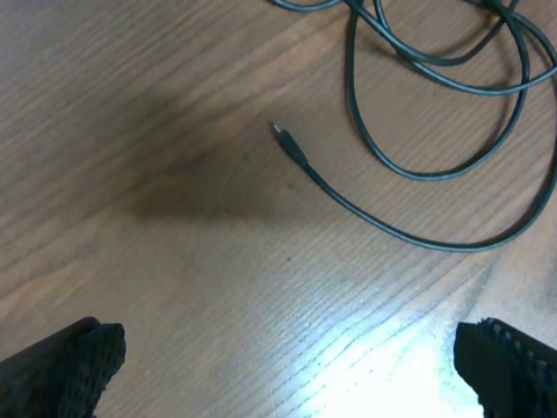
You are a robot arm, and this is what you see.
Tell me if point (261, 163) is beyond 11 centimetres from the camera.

yes

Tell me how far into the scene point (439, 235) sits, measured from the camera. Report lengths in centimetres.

It's roughly 24.6 centimetres from the lens.

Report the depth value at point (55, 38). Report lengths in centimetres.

Roughly 26.9 centimetres.

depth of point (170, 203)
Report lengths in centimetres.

It's about 25.3 centimetres away.

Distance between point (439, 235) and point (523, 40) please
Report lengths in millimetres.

Straight line: 155 millimetres.

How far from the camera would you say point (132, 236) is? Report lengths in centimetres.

Its depth is about 25.1 centimetres.

